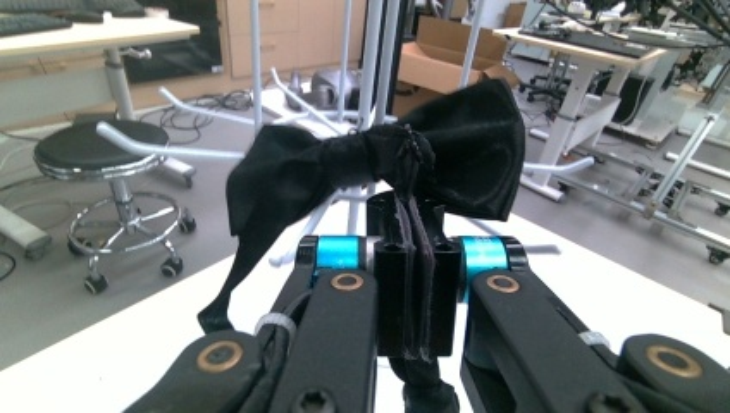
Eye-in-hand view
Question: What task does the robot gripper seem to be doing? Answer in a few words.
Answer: Handling a bow tie near a rack

Question: camera distance: the spot at (57,162) less than the spot at (240,326)? Write 1 for yes and 0 for no.
Answer: 0

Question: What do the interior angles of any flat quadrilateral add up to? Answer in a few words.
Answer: 360 degrees

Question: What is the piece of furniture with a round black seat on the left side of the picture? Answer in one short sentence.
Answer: It is a wheeled stool.

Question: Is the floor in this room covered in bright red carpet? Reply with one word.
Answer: No

Question: In this picture, how far from the camera is the stool at pixel (111,162), in meters? Answer in a sentence.
Answer: Its depth is about 0.94m.

Question: For my depth test, please say which of the spot at (57,246) and the spot at (179,110) is the farther object. Tell me briefly.
Answer: The spot at (179,110).

Question: How far is the spot at (703,202) located from the stool at pixel (111,162), in meters? Tell me briefly.
Answer: Approximately 2.64m.

